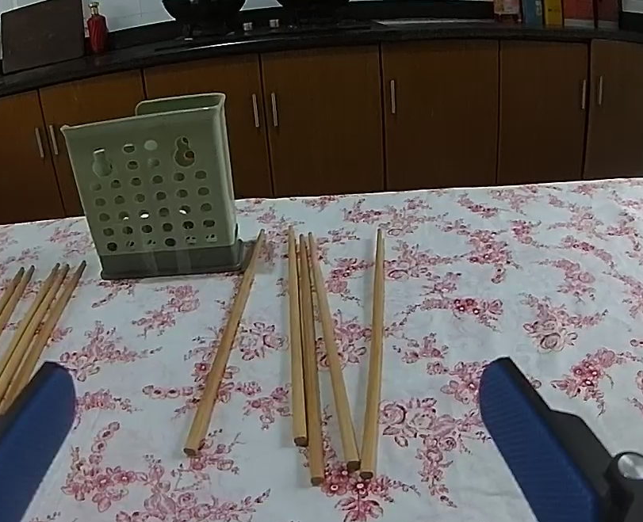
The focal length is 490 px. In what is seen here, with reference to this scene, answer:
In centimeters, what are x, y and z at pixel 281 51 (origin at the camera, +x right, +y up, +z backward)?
(-11.4, 64.4, -139.7)

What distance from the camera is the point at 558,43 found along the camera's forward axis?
1.433 meters

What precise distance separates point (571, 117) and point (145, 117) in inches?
65.42

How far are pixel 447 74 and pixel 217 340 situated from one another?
140.0 cm

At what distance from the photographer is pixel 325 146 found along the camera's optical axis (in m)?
1.554

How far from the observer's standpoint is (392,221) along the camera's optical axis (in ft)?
1.609

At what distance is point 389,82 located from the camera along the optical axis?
1470mm

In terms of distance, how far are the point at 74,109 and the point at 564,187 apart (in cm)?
146.2

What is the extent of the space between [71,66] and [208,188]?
1.509 meters

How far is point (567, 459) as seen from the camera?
0.252 ft

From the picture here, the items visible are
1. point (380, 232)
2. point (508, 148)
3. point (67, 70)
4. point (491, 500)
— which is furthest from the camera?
point (508, 148)

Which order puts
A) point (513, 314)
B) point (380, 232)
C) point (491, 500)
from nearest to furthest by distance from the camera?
point (491, 500) < point (513, 314) < point (380, 232)

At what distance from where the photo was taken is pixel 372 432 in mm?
249

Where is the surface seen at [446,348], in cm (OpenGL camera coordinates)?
(8.3, -5.8, -31.1)

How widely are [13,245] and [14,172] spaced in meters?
1.281

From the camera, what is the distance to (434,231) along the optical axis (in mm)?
466

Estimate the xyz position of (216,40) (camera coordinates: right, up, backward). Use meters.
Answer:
(-0.336, 0.718, -1.450)

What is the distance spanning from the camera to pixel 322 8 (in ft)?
5.127

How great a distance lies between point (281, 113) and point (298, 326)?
1.267m

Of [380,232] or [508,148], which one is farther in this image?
[508,148]

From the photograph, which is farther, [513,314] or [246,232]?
[246,232]

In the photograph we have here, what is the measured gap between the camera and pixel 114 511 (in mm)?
204

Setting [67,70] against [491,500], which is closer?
[491,500]
